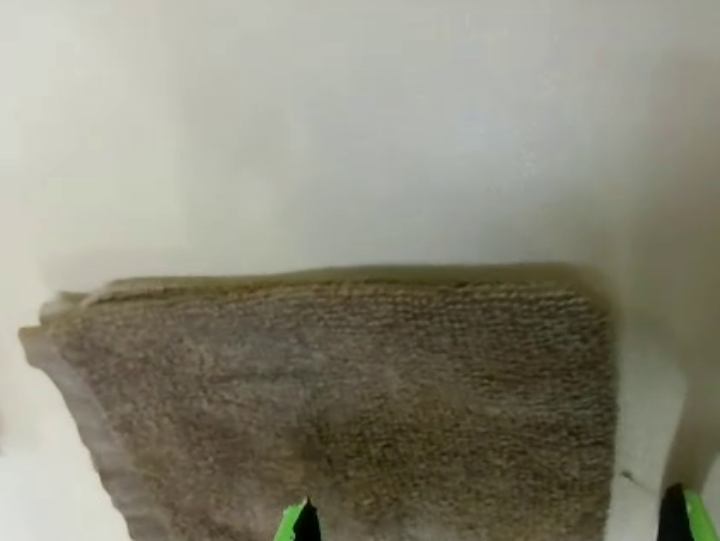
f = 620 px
How far from the camera would you say the folded brown cloth located at (357, 436) is? Report lengths in mm.
147 mm
How far from the camera would you say the spot at (123, 214) is? Report lengths in mm.
157 mm
How far from the camera would you say the spot at (70, 169) is? Report lengths in mm.
158 mm
How far from the camera would you say the spot at (29, 267) is? Report lengths in mm.
180 mm
How far from the camera would you say the spot at (463, 89) is? Report lengths in mm.
115 mm
How far from the camera would you say the spot at (34, 494) is? Report lengths in mm.
236 mm
Give the depth of the spot at (669, 154) relative to the camera. Report lengths in mm.
105 mm
How far off is the spot at (463, 89) from the folded brown cloth located at (357, 436)? Report lengths in mm.
84 mm
